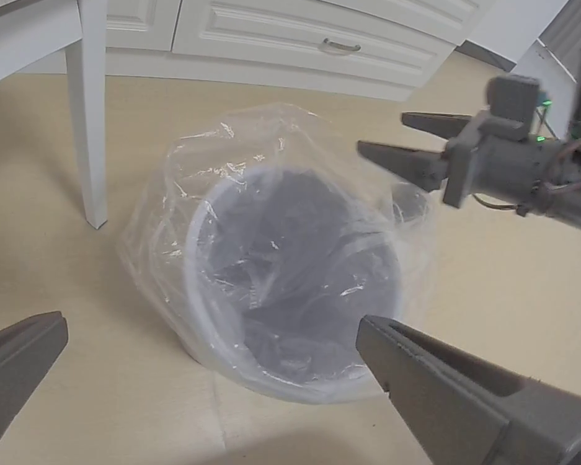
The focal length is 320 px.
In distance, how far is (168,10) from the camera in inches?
18.55

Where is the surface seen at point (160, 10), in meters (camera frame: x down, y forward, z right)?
(-0.404, 0.463, -0.225)

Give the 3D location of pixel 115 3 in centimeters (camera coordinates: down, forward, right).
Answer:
(-40.0, 41.3, -29.6)

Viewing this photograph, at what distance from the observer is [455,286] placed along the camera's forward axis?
0.760 metres

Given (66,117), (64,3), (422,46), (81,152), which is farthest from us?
(422,46)

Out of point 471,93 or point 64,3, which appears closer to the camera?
point 64,3

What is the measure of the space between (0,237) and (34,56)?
373mm

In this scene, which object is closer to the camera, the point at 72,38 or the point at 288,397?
the point at 72,38

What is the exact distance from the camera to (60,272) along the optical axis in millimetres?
395

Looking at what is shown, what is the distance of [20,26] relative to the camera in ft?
0.382

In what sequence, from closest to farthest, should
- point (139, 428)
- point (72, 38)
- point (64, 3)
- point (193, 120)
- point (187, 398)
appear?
point (64, 3) < point (72, 38) < point (139, 428) < point (187, 398) < point (193, 120)

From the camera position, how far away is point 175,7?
470mm

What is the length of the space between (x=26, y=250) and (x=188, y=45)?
1.645 feet

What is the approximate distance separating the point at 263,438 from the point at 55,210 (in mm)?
469

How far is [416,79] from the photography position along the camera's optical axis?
922mm

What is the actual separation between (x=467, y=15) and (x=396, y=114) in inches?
14.32

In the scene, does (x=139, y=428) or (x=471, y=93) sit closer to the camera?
(x=139, y=428)

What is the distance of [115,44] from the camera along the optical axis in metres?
0.492

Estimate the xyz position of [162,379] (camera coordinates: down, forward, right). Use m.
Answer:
(0.211, 0.416, -0.166)

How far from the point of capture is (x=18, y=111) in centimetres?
43.7

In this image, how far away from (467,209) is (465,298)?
0.990 feet

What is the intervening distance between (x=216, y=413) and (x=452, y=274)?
609 mm

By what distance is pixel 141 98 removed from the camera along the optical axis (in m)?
0.582
